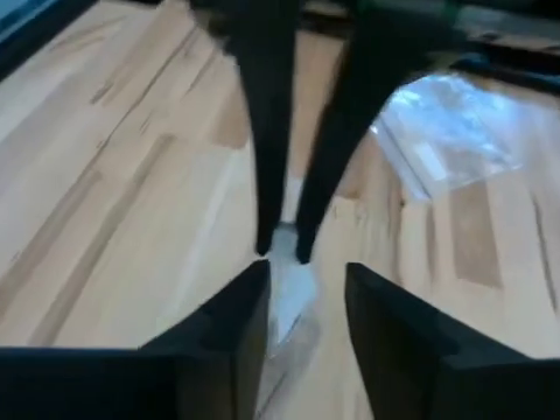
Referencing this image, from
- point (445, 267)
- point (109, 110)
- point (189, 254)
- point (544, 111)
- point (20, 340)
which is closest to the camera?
point (20, 340)

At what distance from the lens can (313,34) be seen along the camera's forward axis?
55.7cm

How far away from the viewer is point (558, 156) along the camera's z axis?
47.0 centimetres

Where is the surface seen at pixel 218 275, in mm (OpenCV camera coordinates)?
(-49, 53, 301)

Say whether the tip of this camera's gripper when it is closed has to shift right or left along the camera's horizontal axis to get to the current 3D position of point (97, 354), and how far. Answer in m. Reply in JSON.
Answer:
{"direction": "left", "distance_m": 0.025}

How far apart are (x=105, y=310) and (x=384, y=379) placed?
24.7 cm

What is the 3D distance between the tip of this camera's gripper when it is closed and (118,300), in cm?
21.6

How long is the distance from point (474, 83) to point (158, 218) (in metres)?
0.480

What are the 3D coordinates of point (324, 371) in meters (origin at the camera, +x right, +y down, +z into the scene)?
(0.032, 0.116, 0.269)

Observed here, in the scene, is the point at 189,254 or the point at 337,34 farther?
the point at 337,34

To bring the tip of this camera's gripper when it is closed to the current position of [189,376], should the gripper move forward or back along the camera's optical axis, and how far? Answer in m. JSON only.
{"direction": "back", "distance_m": 0.070}

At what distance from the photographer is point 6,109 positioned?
376mm

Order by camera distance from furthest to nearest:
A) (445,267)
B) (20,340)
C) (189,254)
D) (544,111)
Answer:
1. (544,111)
2. (445,267)
3. (189,254)
4. (20,340)

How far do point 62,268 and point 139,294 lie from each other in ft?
0.210

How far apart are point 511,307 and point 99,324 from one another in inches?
13.15

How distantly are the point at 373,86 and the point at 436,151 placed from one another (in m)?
0.367

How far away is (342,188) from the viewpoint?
38.1 cm

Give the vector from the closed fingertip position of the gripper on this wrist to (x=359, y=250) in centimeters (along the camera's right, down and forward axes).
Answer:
(6.3, 1.6, 22.9)

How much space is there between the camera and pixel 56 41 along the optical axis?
45.6 centimetres

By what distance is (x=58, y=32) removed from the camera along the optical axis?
46.9cm

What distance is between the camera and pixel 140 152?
369mm

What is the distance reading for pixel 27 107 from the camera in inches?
15.01

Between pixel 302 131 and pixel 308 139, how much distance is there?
1.4 centimetres

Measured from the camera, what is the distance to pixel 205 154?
38.0 centimetres

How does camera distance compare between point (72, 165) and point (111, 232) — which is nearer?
point (111, 232)

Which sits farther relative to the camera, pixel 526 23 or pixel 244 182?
pixel 244 182

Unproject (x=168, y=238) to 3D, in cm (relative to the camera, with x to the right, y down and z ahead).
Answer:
(-9.4, 2.4, 31.5)
